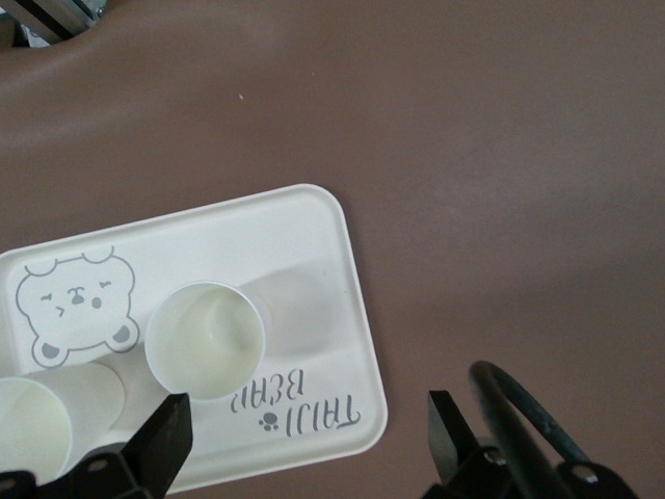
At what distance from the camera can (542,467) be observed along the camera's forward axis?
0.083 metres

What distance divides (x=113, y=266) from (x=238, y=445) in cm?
18.1

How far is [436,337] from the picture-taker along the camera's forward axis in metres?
0.332

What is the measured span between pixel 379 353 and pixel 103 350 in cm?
23.1

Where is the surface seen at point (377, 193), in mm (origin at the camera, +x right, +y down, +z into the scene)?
(36, -48, 337)

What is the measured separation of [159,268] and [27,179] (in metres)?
0.140

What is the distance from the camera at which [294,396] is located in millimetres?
329

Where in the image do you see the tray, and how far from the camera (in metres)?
(312, 239), 0.333 metres

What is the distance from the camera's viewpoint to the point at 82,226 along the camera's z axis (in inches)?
13.37

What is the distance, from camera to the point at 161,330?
264 mm

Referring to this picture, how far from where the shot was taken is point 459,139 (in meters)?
0.338

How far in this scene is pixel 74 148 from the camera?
1.124 feet

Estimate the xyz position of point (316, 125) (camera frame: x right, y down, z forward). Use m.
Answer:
(-0.016, -0.107, 0.340)

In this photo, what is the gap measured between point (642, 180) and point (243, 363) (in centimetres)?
36.6

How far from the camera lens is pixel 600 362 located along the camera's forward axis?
328mm
